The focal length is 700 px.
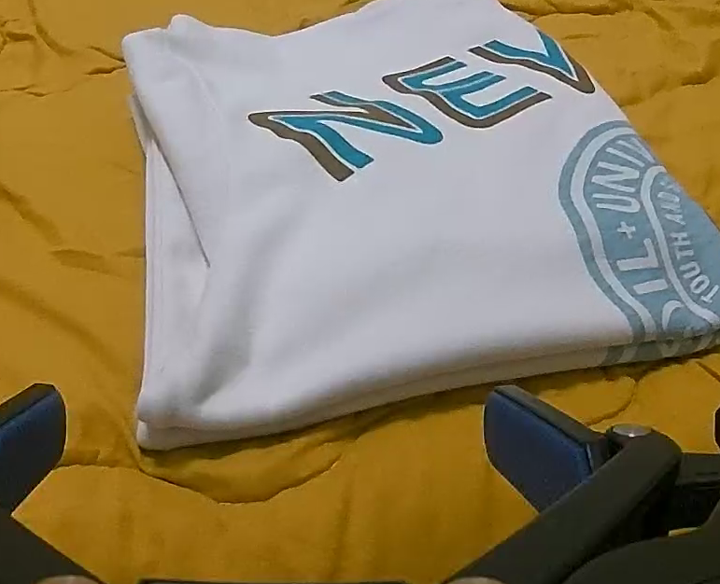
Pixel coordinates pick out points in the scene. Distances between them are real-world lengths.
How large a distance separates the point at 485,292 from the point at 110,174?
200mm

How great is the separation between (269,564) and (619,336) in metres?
0.143

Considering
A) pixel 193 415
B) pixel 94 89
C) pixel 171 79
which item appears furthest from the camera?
pixel 94 89

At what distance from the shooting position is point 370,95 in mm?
363

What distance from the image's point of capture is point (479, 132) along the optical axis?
0.326 metres

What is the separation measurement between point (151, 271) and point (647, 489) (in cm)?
21.9

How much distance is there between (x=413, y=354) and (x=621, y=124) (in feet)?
0.631

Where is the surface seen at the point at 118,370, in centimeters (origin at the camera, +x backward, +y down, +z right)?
(-23.7, 2.9, -8.6)

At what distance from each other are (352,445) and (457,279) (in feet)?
0.227

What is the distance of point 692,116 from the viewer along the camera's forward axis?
384 mm

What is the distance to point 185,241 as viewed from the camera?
26.7cm

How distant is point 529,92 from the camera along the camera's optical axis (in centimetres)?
35.0

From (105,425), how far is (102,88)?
27.1 cm

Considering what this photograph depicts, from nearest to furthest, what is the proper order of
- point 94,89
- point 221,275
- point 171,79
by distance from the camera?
point 221,275, point 171,79, point 94,89

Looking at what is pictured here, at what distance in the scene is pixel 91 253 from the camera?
0.916ft

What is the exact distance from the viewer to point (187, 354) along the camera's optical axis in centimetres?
21.5

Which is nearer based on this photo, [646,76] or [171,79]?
[171,79]

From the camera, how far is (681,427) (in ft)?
0.759

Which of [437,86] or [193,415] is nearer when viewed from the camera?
[193,415]

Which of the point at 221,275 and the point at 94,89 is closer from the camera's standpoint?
the point at 221,275

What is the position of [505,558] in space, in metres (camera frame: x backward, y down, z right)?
(-0.072, 0.030, 0.017)

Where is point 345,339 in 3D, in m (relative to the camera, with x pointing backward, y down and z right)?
(-0.231, 0.016, -0.005)

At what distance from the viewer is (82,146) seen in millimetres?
350
